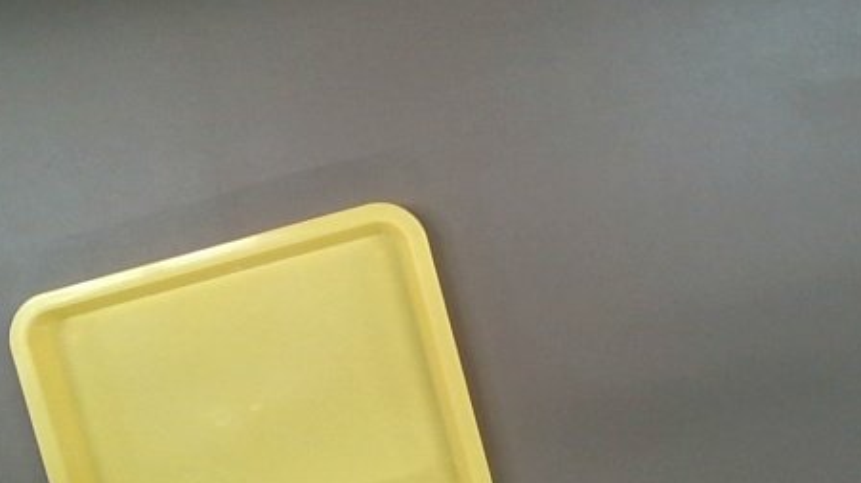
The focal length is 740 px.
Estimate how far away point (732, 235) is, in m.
0.584
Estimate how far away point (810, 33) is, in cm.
57.7
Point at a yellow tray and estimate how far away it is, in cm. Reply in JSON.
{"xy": [262, 394], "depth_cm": 59.6}
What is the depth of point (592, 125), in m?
0.583
